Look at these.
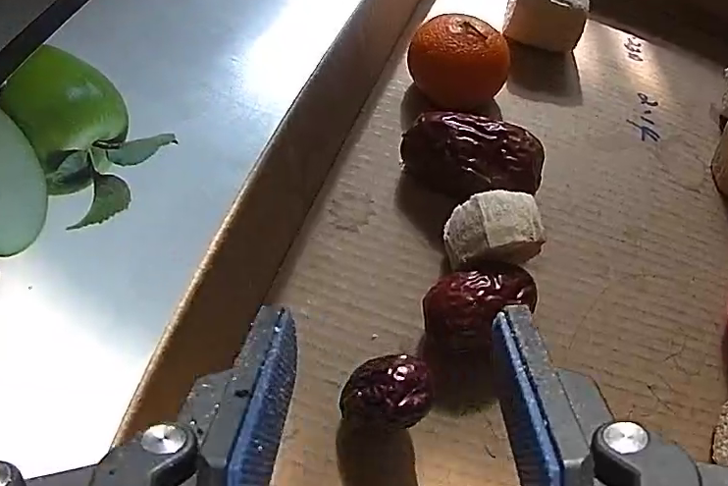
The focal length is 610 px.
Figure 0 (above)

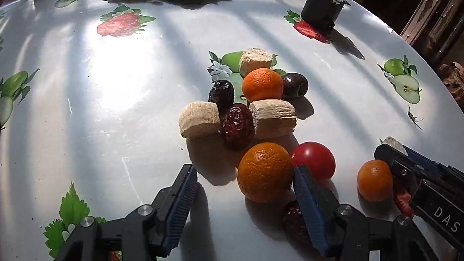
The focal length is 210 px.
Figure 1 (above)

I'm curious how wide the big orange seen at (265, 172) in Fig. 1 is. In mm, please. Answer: 30 millimeters
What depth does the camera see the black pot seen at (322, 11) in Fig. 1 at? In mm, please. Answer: 281 millimeters
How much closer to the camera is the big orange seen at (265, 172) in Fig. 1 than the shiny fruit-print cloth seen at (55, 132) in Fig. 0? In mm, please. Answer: 67 millimeters
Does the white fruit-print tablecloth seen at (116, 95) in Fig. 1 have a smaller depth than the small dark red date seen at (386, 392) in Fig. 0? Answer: No
